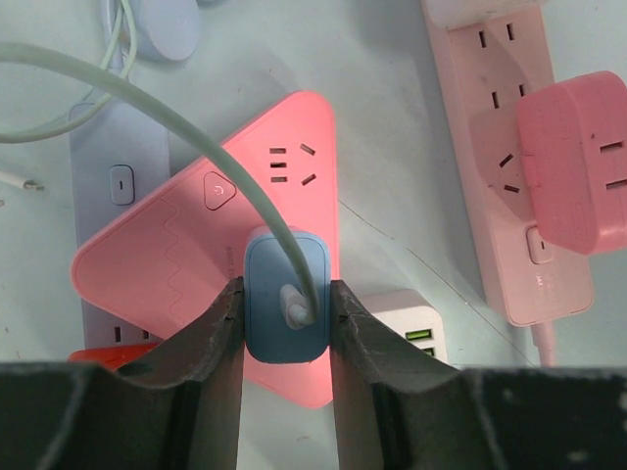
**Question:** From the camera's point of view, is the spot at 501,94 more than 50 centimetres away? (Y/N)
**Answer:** N

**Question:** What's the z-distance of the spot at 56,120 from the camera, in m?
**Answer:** 0.22 metres

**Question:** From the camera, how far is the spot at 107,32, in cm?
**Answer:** 20 centimetres

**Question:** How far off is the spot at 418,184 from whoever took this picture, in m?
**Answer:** 0.23 metres

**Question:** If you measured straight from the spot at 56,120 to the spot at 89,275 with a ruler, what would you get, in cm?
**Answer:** 10 centimetres

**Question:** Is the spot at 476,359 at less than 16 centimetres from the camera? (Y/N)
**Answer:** N

